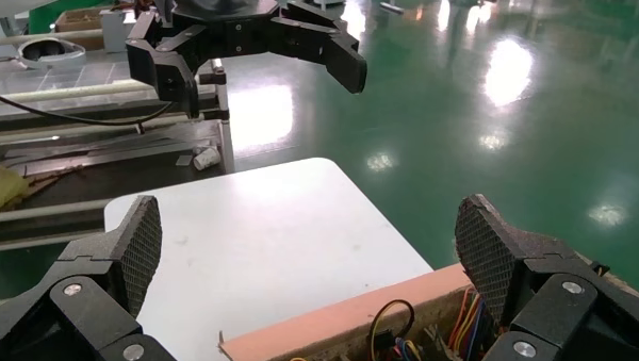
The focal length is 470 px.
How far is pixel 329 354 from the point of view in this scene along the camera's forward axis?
413mm

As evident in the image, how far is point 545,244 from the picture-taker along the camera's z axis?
122mm

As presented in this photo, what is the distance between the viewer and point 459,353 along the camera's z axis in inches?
17.46

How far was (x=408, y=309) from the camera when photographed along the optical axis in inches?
17.34

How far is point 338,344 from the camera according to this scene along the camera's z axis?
1.364 feet

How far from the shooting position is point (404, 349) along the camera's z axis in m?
0.405

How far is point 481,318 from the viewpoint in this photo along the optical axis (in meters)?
0.448

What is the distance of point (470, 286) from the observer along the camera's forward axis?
464 millimetres
